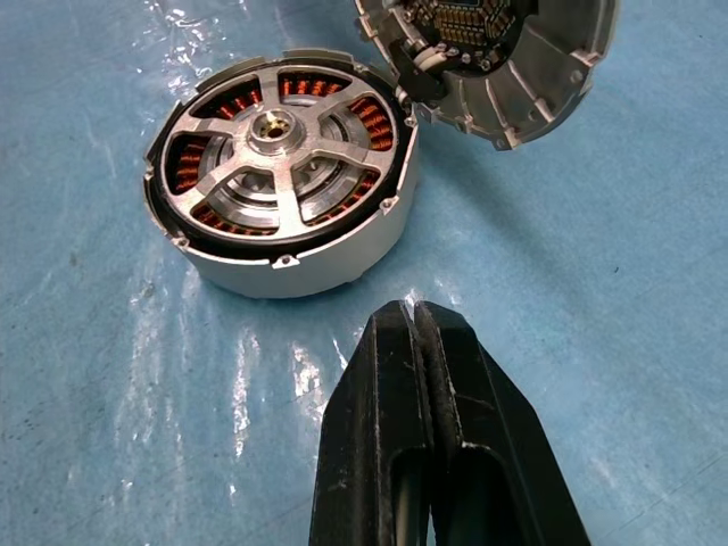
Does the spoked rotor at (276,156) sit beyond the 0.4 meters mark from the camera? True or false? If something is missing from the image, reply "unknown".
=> False.
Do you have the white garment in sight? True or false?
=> False.
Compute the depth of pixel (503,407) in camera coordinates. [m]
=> Approximately 0.07 meters.
